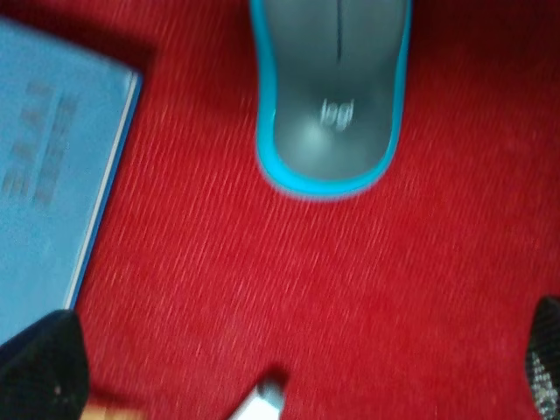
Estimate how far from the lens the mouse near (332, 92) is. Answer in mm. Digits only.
179
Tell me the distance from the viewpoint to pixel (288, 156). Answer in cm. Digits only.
18.7
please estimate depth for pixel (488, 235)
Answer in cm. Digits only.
22.8
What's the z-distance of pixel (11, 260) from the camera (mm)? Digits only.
203
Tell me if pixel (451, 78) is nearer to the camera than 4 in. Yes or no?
No
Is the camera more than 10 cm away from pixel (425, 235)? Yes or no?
Yes
